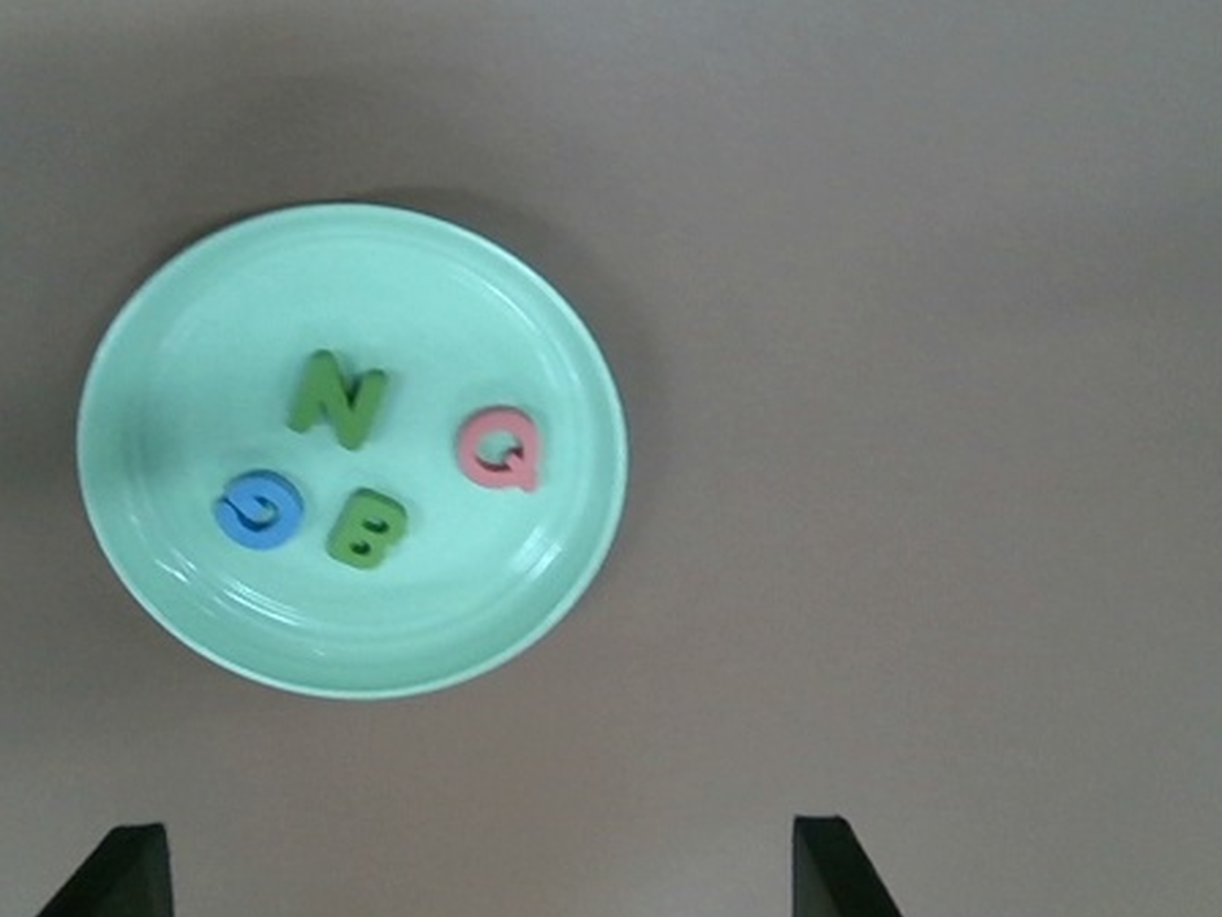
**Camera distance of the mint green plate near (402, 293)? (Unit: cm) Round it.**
38

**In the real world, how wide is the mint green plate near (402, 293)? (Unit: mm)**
197

